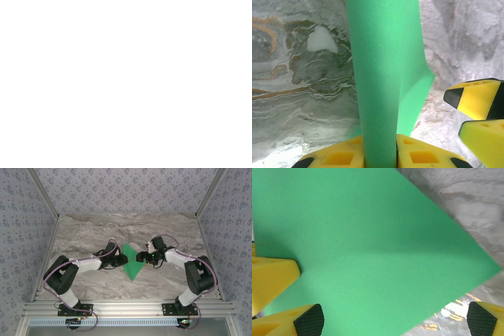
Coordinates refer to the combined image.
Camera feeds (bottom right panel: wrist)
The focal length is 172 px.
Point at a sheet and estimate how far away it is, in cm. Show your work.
Location: (362, 241)
Edge pixels: (256, 245), (478, 245)
Span in pixels = 478 - 256 = 222 px
Actual span ≈ 16.3 cm
Depth = focal length × actual span / span in pixels = 172 × 16.3 / 222 = 12.6 cm
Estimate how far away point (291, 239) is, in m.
0.128
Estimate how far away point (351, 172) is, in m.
0.115
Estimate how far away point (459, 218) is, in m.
0.109
